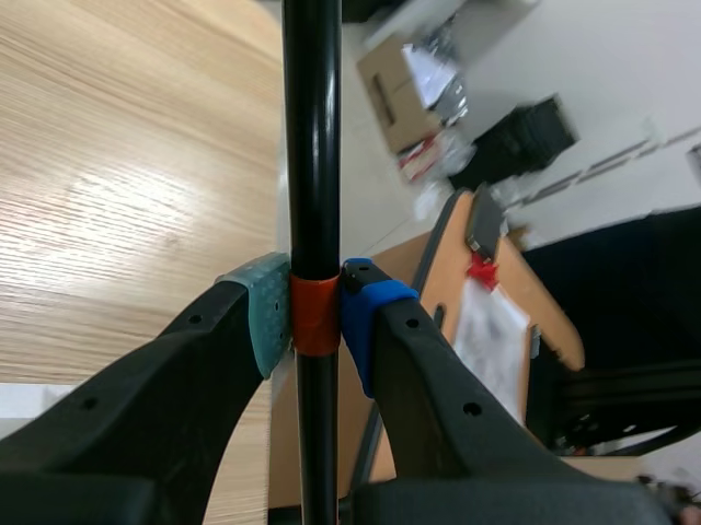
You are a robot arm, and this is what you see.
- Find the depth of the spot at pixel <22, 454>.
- roughly 5.3 cm
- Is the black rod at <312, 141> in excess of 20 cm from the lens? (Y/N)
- N
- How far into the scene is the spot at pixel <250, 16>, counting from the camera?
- roughly 48.8 cm
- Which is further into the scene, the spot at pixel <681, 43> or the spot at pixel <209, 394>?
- the spot at pixel <681, 43>
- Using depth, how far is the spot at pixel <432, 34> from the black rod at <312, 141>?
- roughly 213.7 cm
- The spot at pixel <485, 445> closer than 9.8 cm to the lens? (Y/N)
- Y
